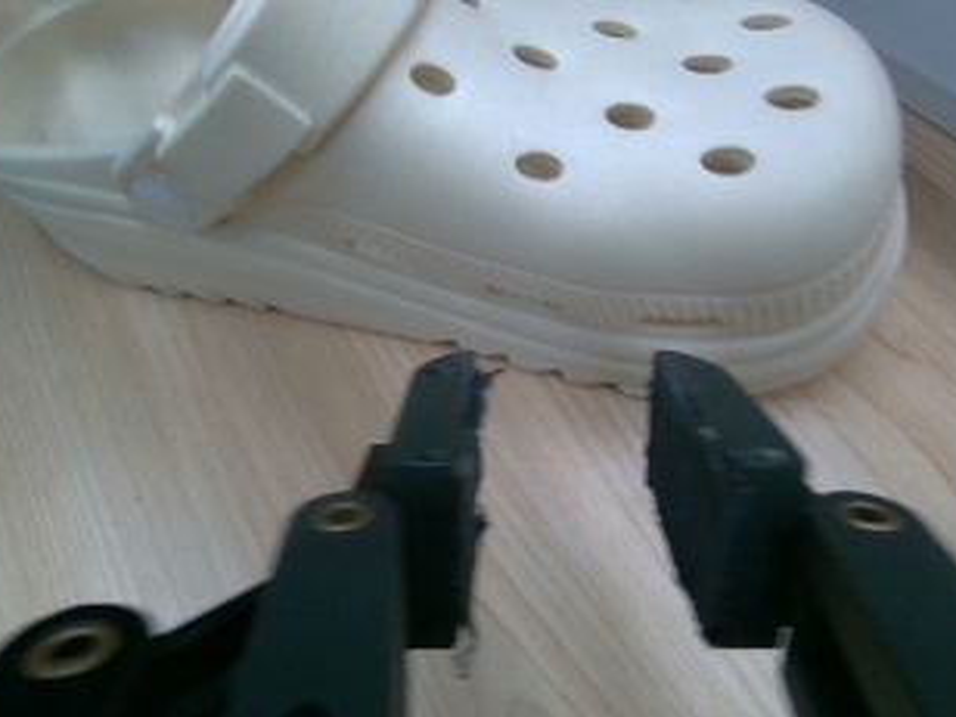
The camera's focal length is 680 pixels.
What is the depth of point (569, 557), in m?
0.17
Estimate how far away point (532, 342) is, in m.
0.18
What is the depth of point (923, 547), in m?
0.07
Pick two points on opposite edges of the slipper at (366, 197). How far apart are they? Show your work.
Real size: about 24.7 cm
Edge pixels: (13, 197), (901, 197)
Size in pixels = 901 - 13 = 888 px
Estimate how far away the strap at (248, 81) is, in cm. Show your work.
Real size: about 3.2 cm
Edge pixels: (207, 51), (319, 134)
Size in pixels = sqrt((319 - 207)^2 + (134 - 51)^2) = 139 px
Distance = focal length * real size / size in pixels = 680 * 3.2 / 139 = 15.7 cm
